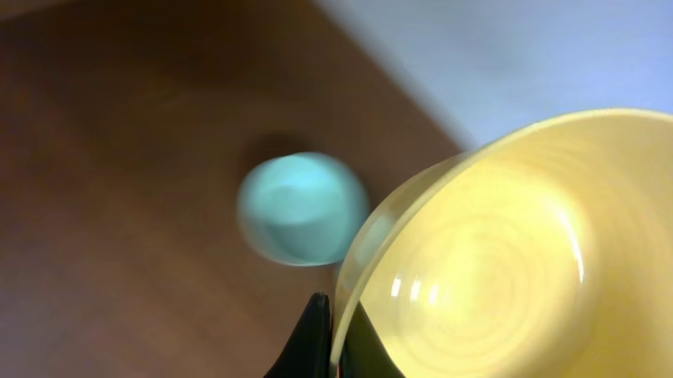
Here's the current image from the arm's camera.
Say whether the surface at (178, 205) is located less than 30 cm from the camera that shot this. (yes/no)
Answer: no
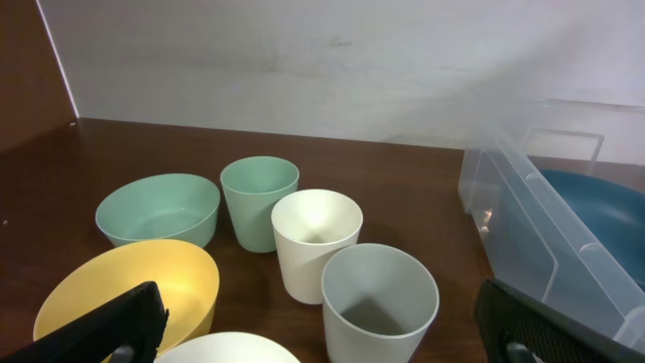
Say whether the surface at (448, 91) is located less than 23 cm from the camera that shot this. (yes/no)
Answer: no
